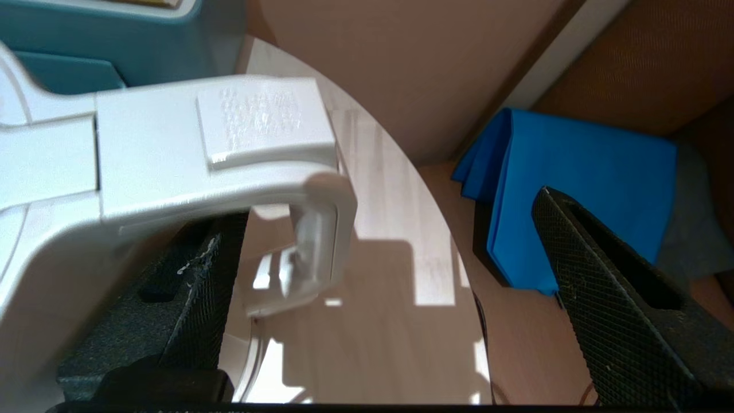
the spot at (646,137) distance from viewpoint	51 centimeters
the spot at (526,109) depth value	55 centimeters
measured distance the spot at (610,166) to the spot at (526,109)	14 centimeters
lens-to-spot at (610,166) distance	49 centimeters
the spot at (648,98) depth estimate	47 centimeters
